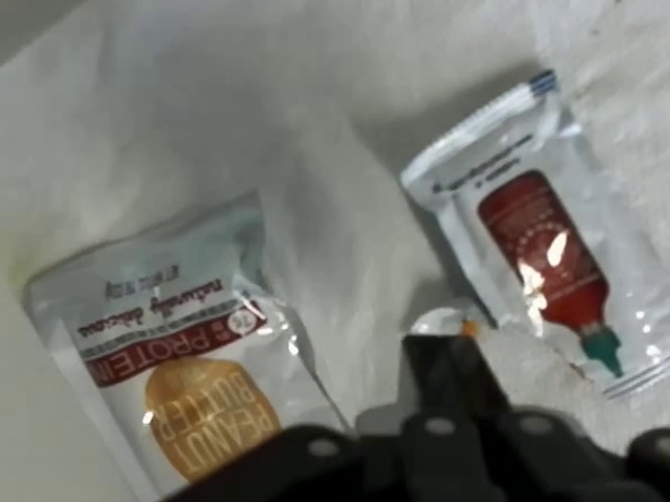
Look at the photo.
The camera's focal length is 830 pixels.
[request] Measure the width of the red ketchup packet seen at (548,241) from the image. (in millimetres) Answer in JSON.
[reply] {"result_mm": 36}
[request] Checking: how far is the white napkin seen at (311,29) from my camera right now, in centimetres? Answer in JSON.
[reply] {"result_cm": 17.8}
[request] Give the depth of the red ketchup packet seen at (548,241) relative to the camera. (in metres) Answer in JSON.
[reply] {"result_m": 0.177}
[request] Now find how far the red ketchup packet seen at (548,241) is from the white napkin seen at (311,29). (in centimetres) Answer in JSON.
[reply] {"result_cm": 6.8}
